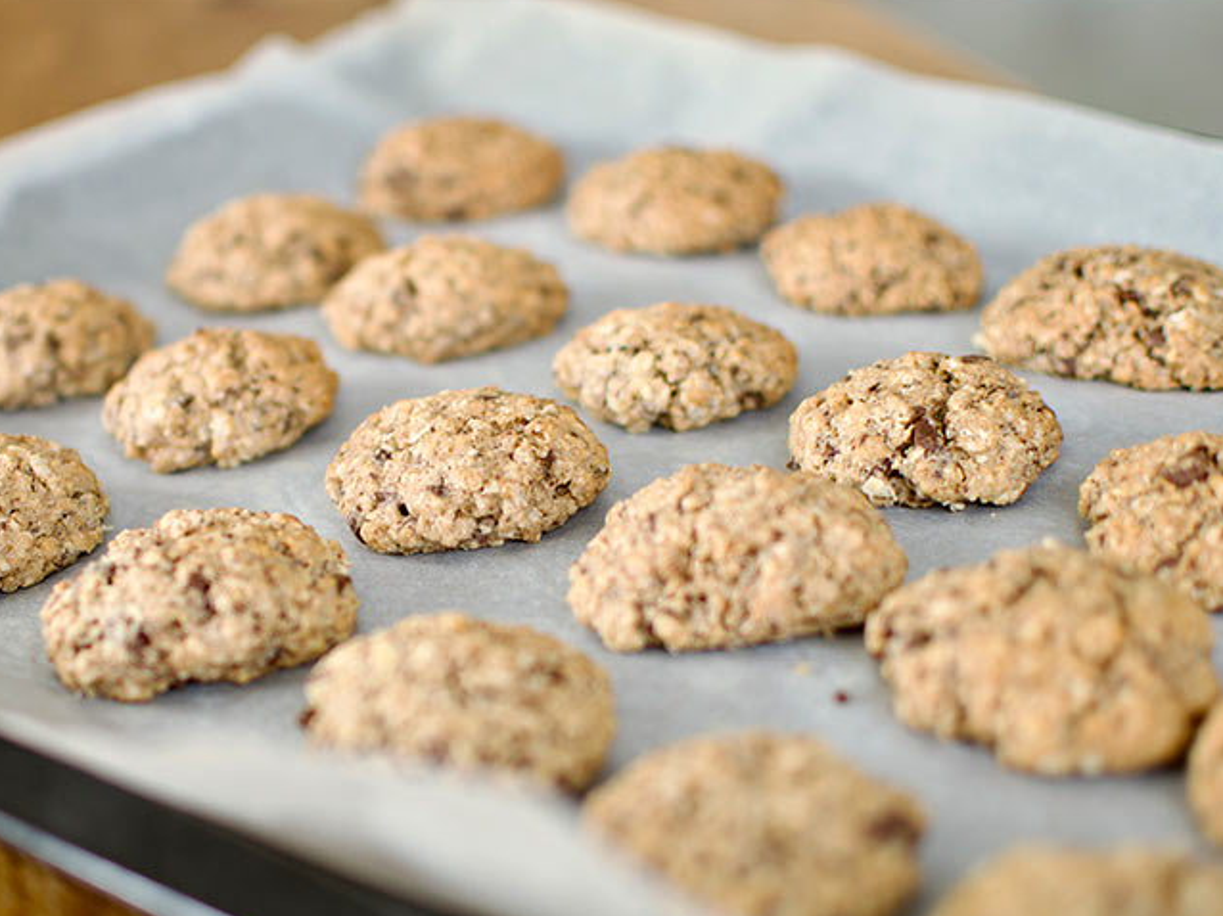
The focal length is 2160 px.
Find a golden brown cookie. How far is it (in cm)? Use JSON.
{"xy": [1049, 662], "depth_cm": 32.3}
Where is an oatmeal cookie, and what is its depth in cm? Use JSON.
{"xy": [735, 560], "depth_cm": 35.4}
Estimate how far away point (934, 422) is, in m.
0.389
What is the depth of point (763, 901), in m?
0.286
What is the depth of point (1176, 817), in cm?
31.5
